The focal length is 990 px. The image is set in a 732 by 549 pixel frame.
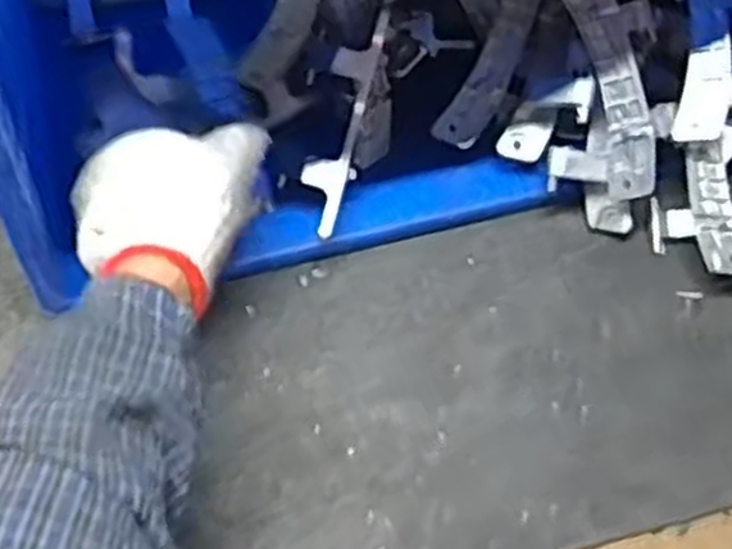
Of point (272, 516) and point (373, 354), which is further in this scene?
point (373, 354)

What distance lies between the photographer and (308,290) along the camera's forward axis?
25.43 inches

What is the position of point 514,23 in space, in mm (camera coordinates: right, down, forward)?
(101, -171, 655)

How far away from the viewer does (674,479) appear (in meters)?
0.602

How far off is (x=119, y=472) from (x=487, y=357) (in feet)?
0.929

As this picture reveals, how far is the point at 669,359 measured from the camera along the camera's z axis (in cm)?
64.1

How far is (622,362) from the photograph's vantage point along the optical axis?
25.15 inches

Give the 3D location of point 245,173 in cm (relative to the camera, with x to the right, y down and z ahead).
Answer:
(-6.7, -5.6, 53.8)

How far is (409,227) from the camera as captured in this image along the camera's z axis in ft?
2.152

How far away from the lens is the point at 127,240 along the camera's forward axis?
0.526 m

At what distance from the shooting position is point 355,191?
2.173 ft

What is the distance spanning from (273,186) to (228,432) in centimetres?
16.4

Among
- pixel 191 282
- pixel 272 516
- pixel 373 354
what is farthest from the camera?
pixel 373 354

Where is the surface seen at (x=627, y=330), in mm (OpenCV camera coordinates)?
(169, 34, 651)

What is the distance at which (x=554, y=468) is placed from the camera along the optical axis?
1.961 feet

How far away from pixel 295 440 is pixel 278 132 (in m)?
0.207

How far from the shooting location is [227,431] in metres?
0.597

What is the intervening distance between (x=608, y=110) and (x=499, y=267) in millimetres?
127

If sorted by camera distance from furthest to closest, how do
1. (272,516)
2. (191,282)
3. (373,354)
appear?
(373,354) > (272,516) > (191,282)

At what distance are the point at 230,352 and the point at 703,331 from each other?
305 mm

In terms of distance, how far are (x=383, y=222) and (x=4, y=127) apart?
262 millimetres

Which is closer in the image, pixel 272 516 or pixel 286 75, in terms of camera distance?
pixel 272 516
